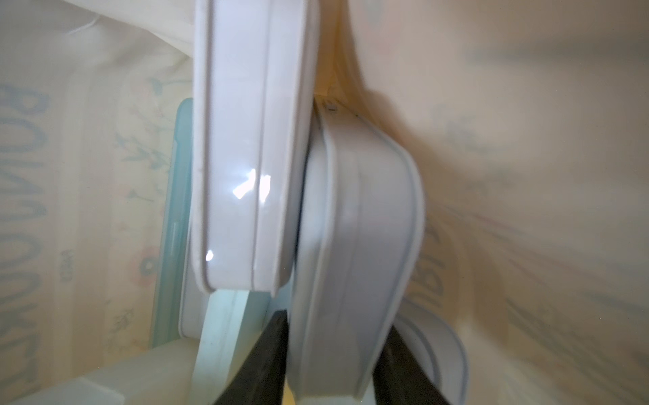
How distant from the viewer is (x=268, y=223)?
0.067m

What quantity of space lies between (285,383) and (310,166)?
83 millimetres

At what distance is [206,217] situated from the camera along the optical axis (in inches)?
2.60

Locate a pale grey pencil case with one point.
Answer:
(354, 228)

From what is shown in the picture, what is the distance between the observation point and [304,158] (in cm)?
6.7

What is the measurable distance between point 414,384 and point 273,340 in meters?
0.048

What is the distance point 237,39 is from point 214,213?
43 mm

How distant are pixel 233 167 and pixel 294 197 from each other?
0.019m

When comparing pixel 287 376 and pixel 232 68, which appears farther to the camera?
pixel 287 376

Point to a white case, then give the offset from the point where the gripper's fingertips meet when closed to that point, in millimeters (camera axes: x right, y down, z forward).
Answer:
(246, 158), offset (-23, -61, -32)

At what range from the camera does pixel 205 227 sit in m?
0.067

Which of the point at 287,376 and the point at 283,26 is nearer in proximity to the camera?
the point at 283,26

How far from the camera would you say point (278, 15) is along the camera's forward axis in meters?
0.056

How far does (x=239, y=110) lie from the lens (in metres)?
0.061

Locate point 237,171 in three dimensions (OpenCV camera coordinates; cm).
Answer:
(-2.5, -0.7, 6.4)

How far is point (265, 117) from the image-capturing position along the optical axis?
61mm

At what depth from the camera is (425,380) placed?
0.063m

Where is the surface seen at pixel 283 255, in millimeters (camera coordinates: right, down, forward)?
(-14, 17, 72)
